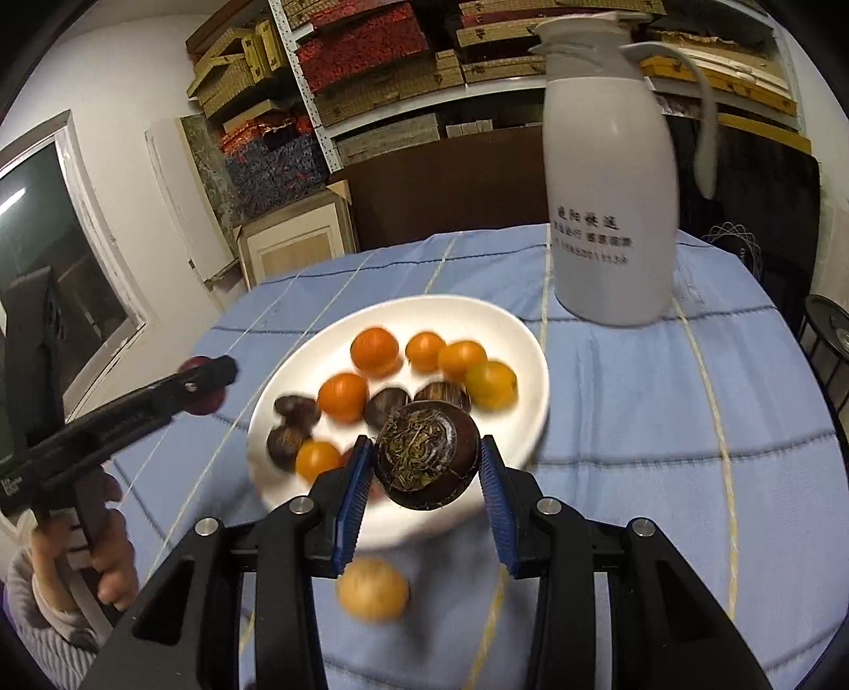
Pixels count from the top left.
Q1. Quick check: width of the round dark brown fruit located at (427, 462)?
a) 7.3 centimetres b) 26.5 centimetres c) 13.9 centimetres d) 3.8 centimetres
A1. d

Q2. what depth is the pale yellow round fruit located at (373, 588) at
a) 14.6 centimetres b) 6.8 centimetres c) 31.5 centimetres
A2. a

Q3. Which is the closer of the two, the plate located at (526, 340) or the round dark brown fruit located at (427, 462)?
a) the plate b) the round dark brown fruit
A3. b

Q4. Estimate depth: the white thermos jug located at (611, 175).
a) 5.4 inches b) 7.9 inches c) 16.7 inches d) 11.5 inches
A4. b

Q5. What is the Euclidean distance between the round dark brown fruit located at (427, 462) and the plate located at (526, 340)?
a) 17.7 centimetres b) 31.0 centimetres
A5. a

